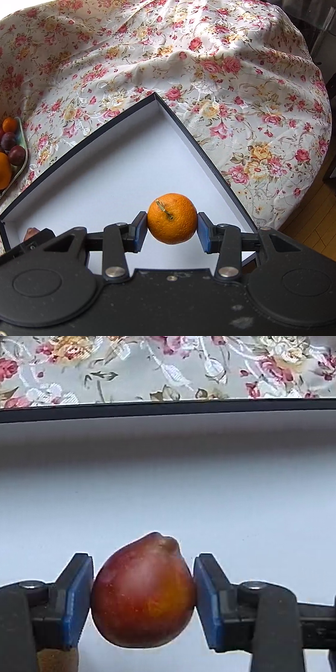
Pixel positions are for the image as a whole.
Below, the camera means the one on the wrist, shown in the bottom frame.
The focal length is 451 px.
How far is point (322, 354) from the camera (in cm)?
30.9
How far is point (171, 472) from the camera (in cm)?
24.7
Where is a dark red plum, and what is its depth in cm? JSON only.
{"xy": [143, 591], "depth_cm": 11.8}
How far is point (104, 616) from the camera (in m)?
0.121
